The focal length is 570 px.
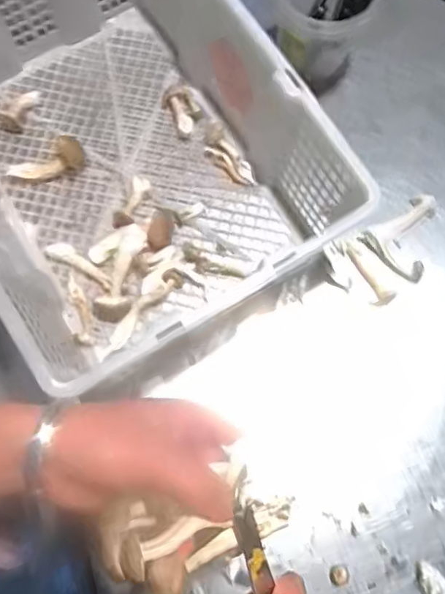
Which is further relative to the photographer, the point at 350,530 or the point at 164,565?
the point at 350,530

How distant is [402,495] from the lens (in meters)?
0.611

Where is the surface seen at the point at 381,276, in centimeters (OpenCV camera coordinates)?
(19.2, -2.5, 68.6)

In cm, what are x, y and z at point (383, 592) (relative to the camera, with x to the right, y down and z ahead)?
(16.5, 30.2, 58.5)

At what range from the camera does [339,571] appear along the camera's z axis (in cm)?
58.5

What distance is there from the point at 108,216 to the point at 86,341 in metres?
0.155

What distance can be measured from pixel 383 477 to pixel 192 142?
1.502 feet

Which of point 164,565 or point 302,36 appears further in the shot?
point 302,36

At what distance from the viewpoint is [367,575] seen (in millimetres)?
588

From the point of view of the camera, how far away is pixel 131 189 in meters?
0.695

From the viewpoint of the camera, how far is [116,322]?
65.2 centimetres

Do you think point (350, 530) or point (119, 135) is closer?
point (350, 530)

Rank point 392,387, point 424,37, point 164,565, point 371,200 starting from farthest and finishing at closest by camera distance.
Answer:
point 424,37
point 392,387
point 371,200
point 164,565

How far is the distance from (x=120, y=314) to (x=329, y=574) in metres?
0.350

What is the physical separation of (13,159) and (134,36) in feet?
0.779

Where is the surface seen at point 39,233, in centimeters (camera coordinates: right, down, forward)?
(-22.3, -7.7, 69.3)

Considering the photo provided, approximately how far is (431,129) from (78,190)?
463 mm

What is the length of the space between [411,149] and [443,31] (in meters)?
0.167

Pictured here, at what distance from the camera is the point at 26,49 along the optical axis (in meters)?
0.747

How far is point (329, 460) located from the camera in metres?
0.647

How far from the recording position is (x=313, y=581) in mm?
585

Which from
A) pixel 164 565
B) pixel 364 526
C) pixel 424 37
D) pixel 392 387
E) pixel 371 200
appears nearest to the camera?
pixel 164 565

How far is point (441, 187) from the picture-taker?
2.412ft
